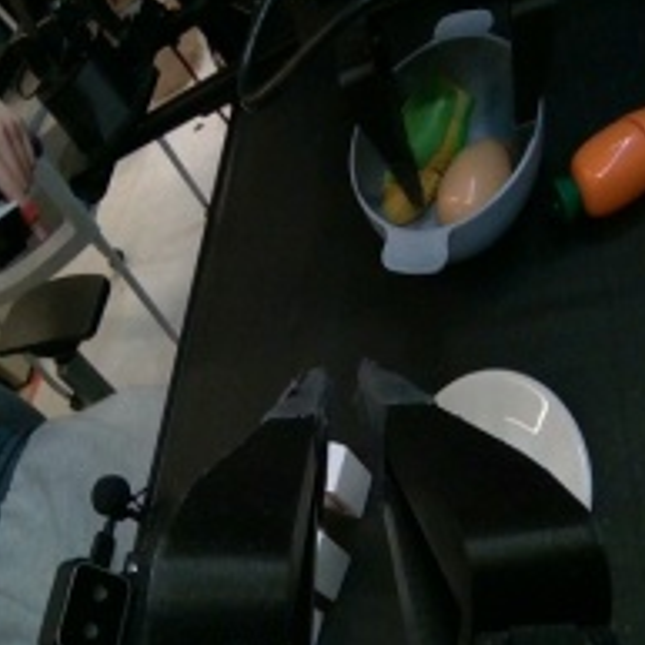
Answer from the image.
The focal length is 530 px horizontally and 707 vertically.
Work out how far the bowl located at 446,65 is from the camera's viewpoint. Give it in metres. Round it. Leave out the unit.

0.38

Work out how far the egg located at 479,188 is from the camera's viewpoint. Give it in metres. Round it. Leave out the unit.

0.33

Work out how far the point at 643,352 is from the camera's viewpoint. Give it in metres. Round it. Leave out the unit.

0.28

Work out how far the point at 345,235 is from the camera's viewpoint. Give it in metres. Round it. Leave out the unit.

0.45

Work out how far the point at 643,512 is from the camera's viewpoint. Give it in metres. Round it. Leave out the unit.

0.25

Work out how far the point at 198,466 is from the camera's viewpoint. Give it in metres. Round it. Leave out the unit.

0.42

